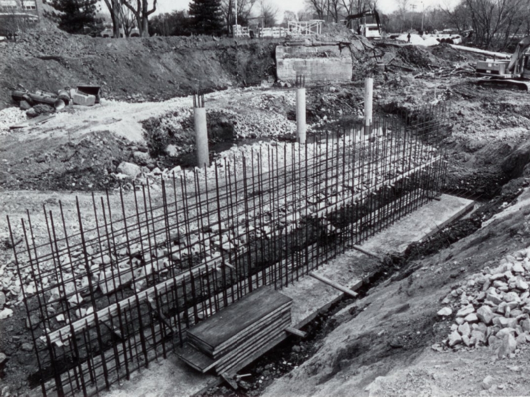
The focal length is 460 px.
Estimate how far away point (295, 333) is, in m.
6.195
